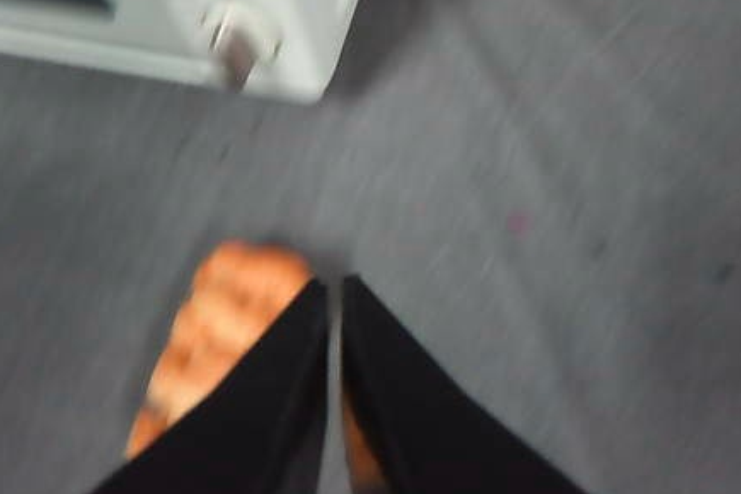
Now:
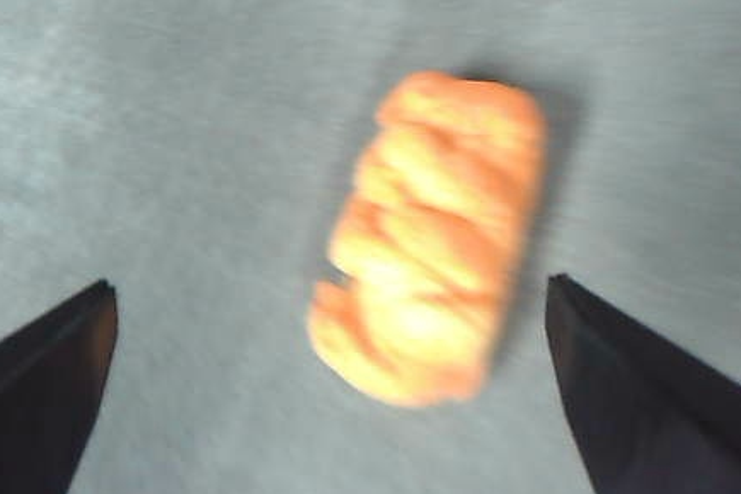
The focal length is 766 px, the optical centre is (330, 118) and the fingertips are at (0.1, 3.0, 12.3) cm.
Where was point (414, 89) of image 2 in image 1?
[222, 255]
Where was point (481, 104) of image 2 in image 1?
[271, 264]
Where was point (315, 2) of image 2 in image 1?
[144, 196]
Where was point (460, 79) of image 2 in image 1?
[257, 246]
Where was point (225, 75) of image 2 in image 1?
[61, 253]
